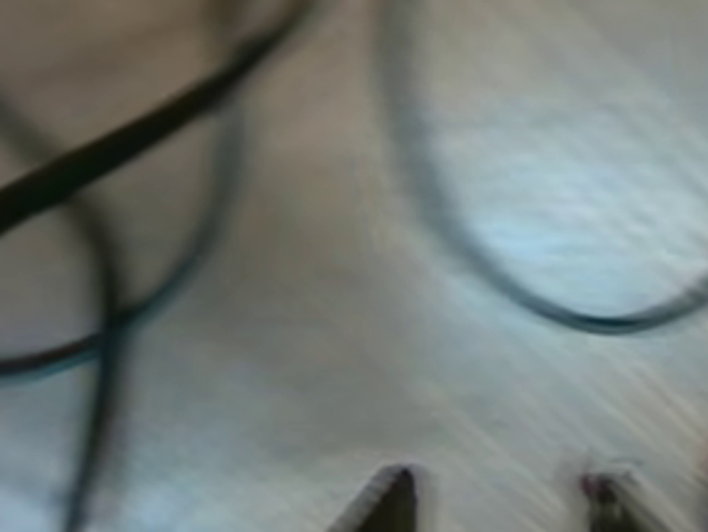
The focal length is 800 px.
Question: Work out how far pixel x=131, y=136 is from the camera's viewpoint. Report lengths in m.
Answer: 0.193 m.

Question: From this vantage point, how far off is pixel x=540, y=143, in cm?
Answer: 19.4 cm.

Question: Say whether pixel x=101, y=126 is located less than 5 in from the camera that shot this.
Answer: Nope.

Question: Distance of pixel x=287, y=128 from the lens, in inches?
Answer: 7.6 in.

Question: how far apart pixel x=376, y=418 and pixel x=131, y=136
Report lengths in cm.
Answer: 8.9 cm.

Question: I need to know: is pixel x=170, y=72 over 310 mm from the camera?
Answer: Nope.

